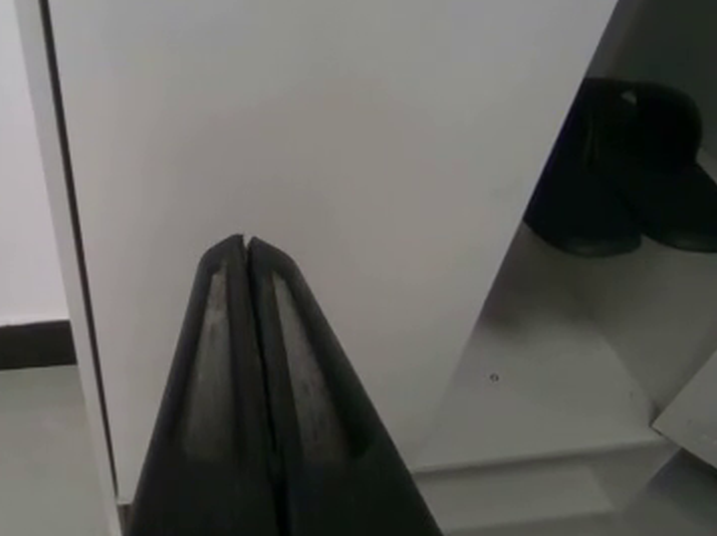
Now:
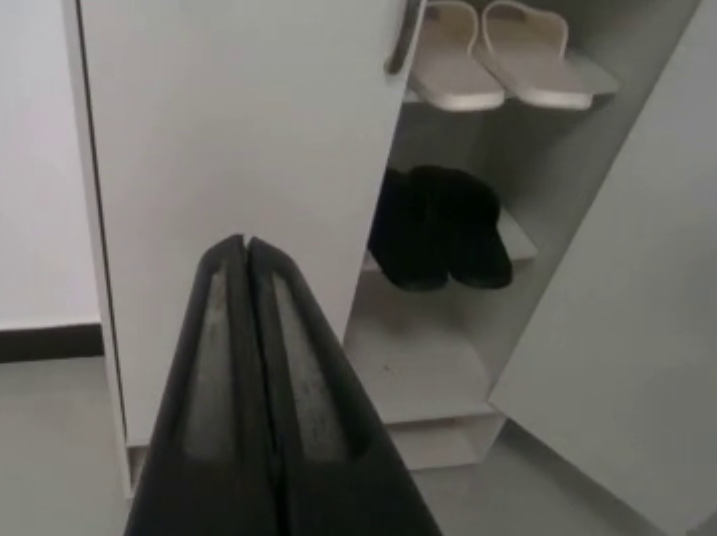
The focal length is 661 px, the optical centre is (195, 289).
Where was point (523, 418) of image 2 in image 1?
out of view
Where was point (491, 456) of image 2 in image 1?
[636, 503]
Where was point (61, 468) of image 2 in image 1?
[24, 525]
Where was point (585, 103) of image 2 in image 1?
out of view
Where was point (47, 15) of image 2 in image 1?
out of view
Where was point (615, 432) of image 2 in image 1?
out of view
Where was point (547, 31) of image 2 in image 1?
out of view
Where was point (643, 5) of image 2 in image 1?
out of view
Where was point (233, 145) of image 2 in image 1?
out of view
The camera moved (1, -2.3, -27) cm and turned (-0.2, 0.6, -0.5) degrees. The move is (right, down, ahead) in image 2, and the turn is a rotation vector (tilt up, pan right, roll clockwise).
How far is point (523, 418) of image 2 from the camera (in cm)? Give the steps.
In image 1: out of view, so can't triangulate
Estimated depth: about 78.9 cm
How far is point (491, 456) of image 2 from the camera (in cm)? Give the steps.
In image 1: (636, 503)
Lens distortion: small
Without the rotation = (636, 503) rotated by (0.2, -0.6, 0.5) degrees = (624, 503)
Shift in x = 624 - 491 = 133 px
Pixels from centre = 624 - 195 = 429 px
Depth = (focal length * move right - pixels from centre * move ahead) / shift = (661 * 1 - 429 * (-27)) / 133 = (661 - (-11583)) / 133 = 12244 / 133 = 92.1 cm
